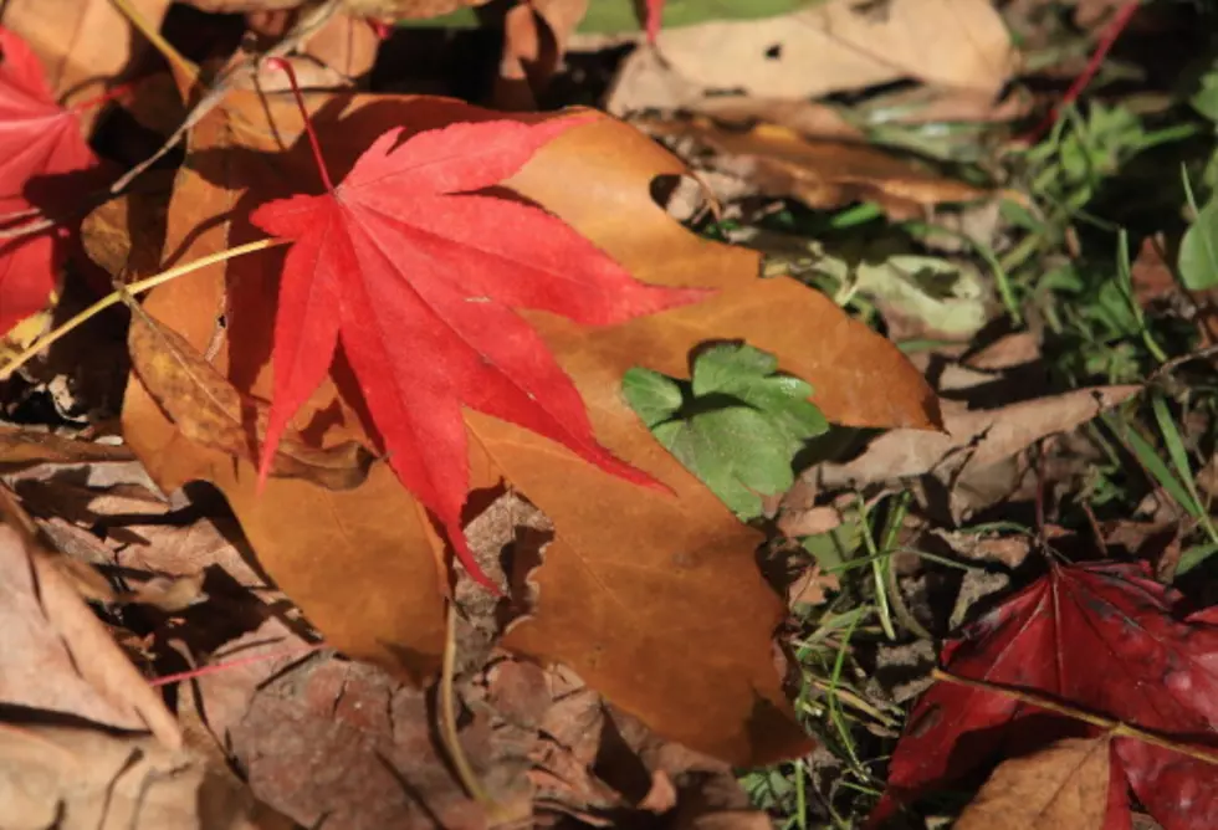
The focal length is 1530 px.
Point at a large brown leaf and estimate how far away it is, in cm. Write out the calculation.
Pixel: (609, 531)
Edge pixels: (174, 208), (777, 599)
Apparent span = sqrt((777 - 174)^2 + (599 - 208)^2) = 719 px
True span: about 11.2 cm
Depth = focal length * true span / apparent span = 1530 * 11.2 / 719 = 23.8 cm
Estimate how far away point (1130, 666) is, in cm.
25.1
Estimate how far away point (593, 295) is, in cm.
23.6
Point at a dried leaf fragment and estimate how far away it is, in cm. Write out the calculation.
Pixel: (230, 410)
Edge pixels: (128, 346), (352, 487)
Apparent span = sqrt((352 - 128)^2 + (487 - 346)^2) = 265 px
True span: about 3.9 cm
Depth = focal length * true span / apparent span = 1530 * 3.9 / 265 = 22.5 cm
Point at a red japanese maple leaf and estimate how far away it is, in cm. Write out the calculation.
Pixel: (443, 305)
Edge pixels: (320, 159), (629, 480)
Apparent span = sqrt((629 - 320)^2 + (480 - 159)^2) = 446 px
True span: about 6.8 cm
Depth = focal length * true span / apparent span = 1530 * 6.8 / 446 = 23.3 cm
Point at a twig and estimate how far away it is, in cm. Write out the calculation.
Pixel: (451, 721)
Edge pixels: (449, 601), (489, 815)
Apparent span = sqrt((489 - 449)^2 + (815 - 601)^2) = 218 px
True span: about 3.3 cm
Depth = focal length * true span / apparent span = 1530 * 3.3 / 218 = 23.2 cm
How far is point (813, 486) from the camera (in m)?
0.27
